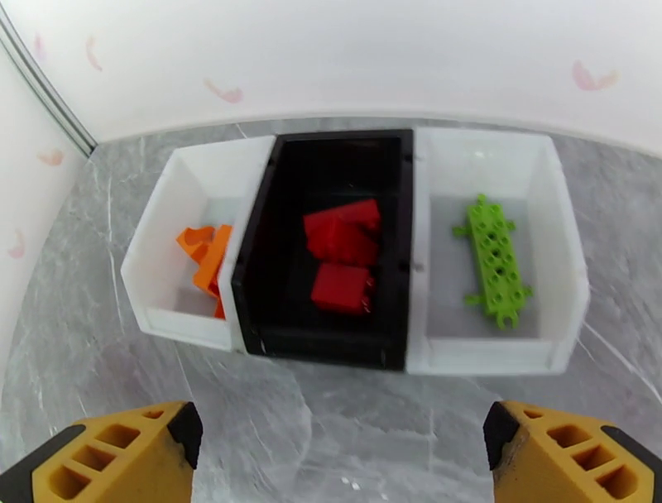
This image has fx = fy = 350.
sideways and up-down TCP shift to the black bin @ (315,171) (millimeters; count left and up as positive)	[+24, +8]
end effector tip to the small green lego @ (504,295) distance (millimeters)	197
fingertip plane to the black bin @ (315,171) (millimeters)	257
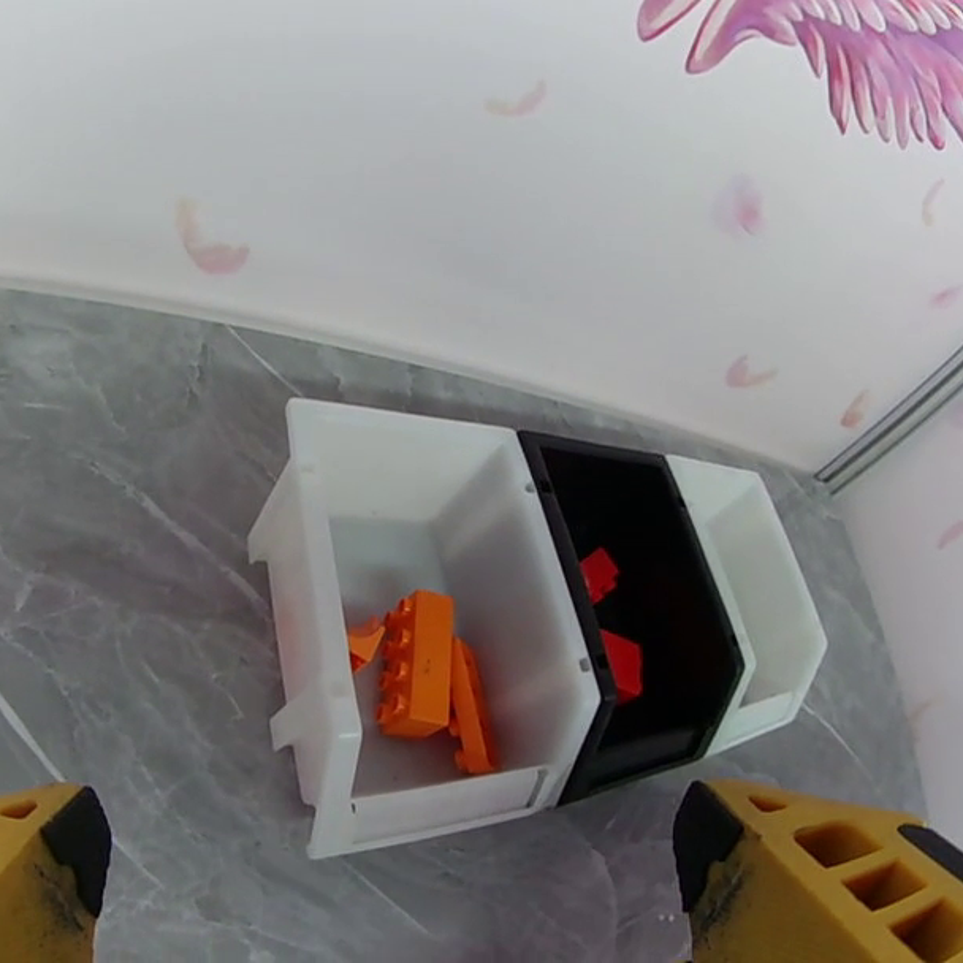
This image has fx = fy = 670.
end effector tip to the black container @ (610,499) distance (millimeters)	337
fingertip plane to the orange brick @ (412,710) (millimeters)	146
